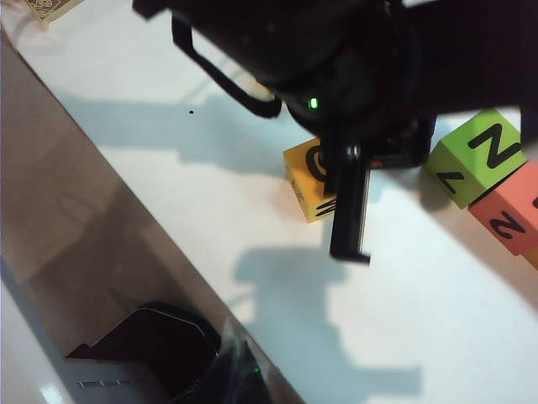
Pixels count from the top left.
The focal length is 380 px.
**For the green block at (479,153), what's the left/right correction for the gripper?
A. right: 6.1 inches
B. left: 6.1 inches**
A.

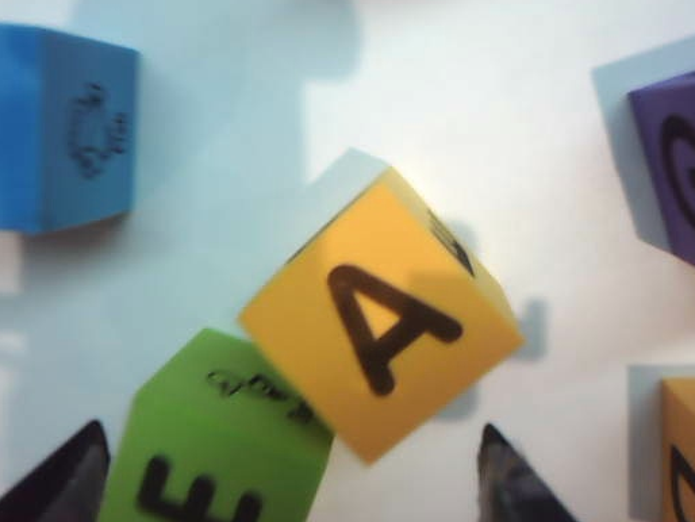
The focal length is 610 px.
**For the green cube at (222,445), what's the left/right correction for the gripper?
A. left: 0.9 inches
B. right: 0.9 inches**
A.

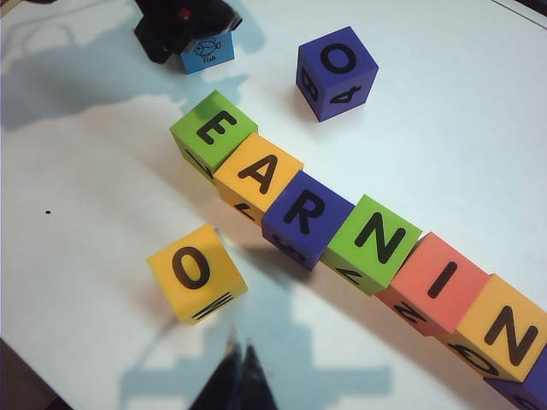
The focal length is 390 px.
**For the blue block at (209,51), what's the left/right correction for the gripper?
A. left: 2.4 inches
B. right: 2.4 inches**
A.

